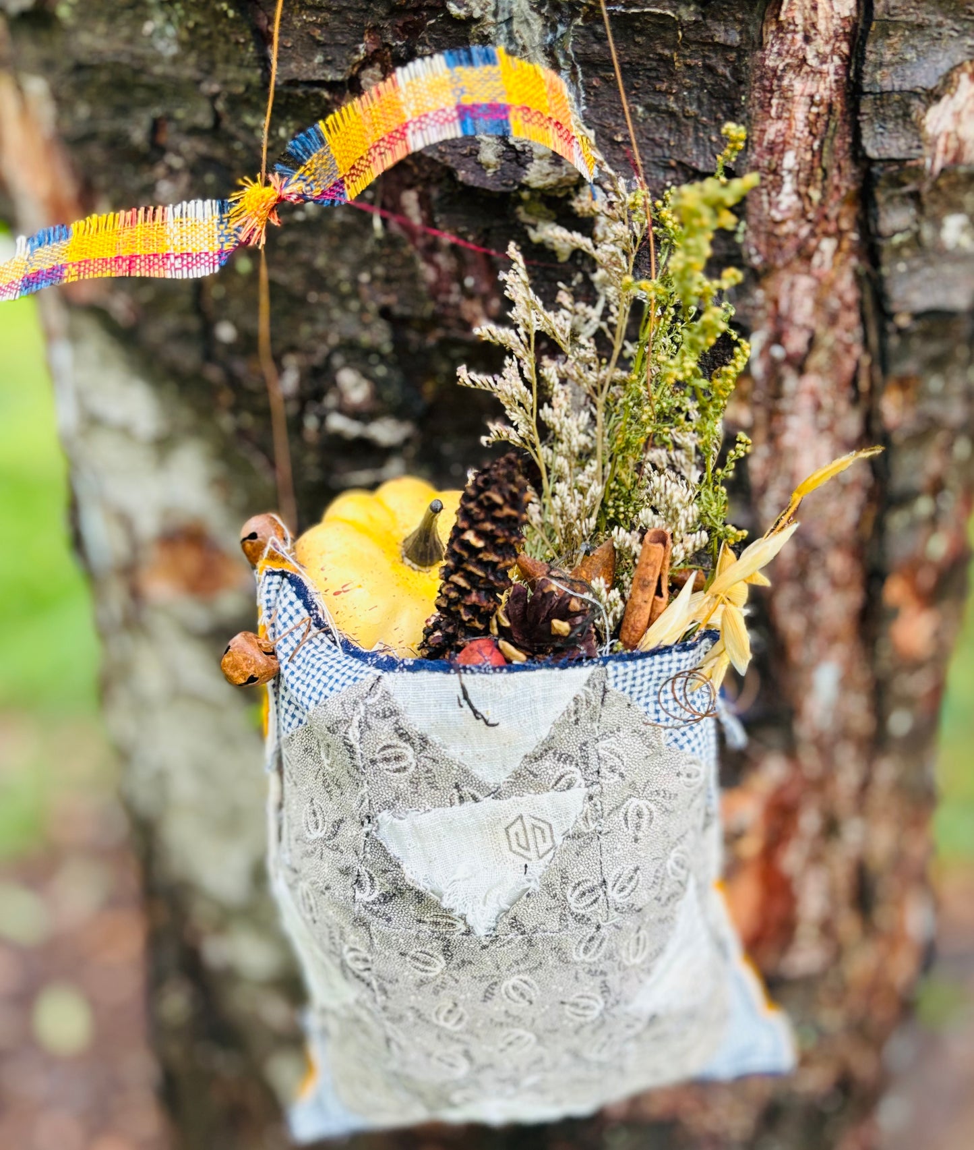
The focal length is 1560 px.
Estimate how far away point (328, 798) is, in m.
0.629
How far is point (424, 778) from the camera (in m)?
0.607
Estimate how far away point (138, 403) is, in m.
0.841
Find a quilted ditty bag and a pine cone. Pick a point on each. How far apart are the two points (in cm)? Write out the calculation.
Quilted ditty bag: pixel (497, 879), depth ≈ 61.8 cm
Pine cone: pixel (479, 556), depth ≈ 58.8 cm
Difference across the image ≈ 12.8 cm
Depth difference = 61.8 − 58.8 = 3.0 cm
Distance = √(difference across the image² + depth difference²) = √(12.8² + 3.0²) = 13.1 cm
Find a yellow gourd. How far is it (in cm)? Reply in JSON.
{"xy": [381, 560], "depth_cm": 65.3}
